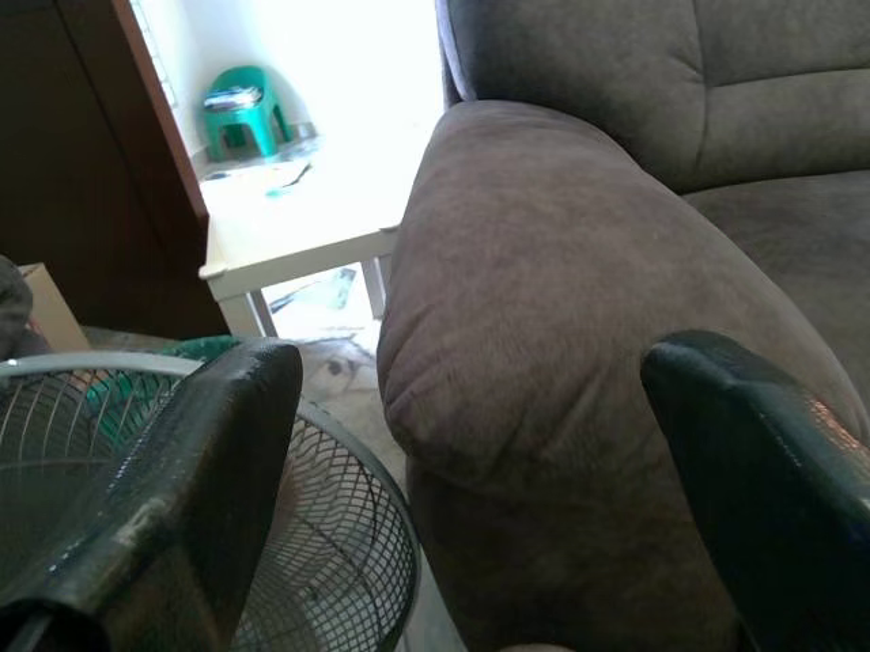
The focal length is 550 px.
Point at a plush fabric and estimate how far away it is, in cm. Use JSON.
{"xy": [548, 258], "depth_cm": 29.3}
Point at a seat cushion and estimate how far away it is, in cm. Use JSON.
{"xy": [802, 227], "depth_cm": 55.6}
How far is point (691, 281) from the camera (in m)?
0.285
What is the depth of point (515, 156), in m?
0.456
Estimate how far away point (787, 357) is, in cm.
26.5
